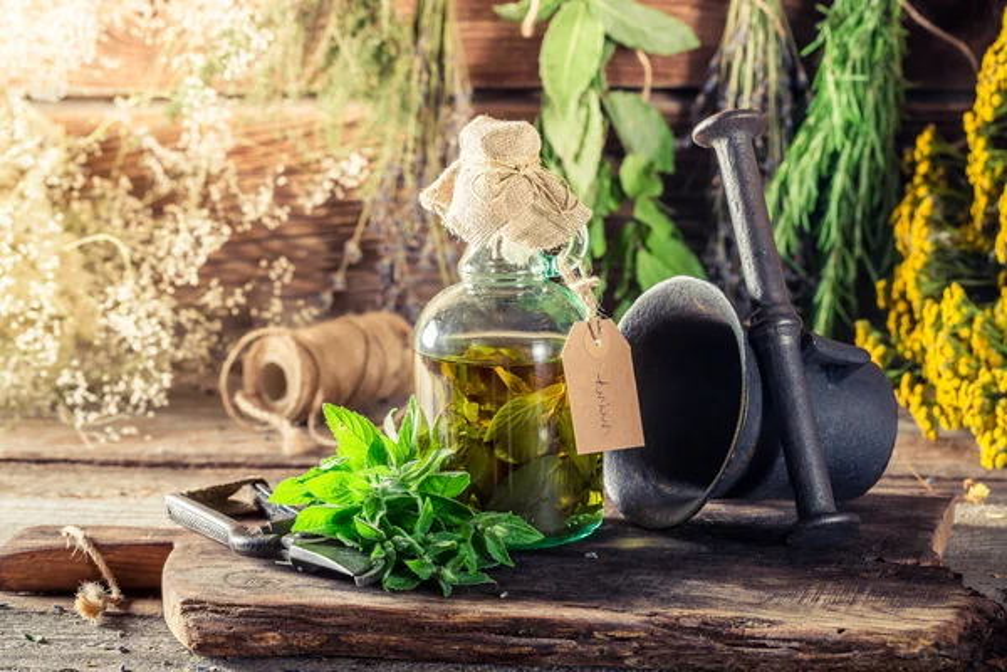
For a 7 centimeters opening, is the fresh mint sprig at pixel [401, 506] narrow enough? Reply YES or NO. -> NO
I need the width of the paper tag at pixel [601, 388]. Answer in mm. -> 32 millimeters
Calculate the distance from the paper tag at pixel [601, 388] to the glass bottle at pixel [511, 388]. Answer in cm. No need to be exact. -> 4 centimeters
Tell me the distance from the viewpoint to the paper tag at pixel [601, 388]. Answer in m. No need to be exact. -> 0.95 meters
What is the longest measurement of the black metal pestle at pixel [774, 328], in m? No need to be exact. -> 0.21 meters
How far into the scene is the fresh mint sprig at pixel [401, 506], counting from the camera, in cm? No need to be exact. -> 92 centimeters
